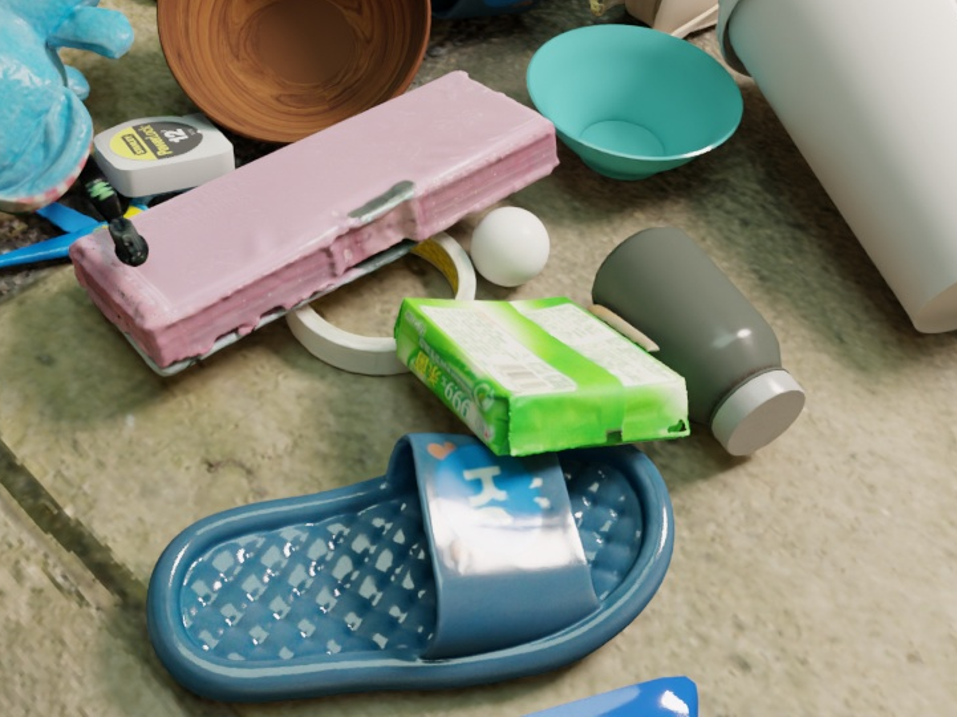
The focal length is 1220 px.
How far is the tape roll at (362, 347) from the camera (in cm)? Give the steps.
Opposite edges: (303, 346), (470, 258)
Real size ~ 9.3 cm
Apparent size = sqrt((470 - 303)**2 + (346 - 258)**2) = 189 px
Depth = focal length * real size / apparent size = 1220 * 9.3 / 189 = 60.0 cm
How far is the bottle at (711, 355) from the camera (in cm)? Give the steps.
Opposite edges: (622, 241), (780, 434)
Real size ~ 11.8 cm
Apparent size = sqrt((780 - 622)**2 + (434 - 241)**2) = 249 px
Depth = focal length * real size / apparent size = 1220 * 11.8 / 249 = 57.8 cm
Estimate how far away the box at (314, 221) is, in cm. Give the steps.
Opposite edges: (107, 317), (527, 107)
Real size ~ 23.1 cm
Apparent size = sqrt((527 - 107)**2 + (317 - 107)**2) = 470 px
Depth = focal length * real size / apparent size = 1220 * 23.1 / 470 = 60.0 cm
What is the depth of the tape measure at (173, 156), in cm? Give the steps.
Opposite edges: (99, 166), (231, 142)
Real size ~ 7.1 cm
Apparent size = sqrt((231 - 99)**2 + (166 - 142)**2) = 134 px
Depth = focal length * real size / apparent size = 1220 * 7.1 / 134 = 64.6 cm
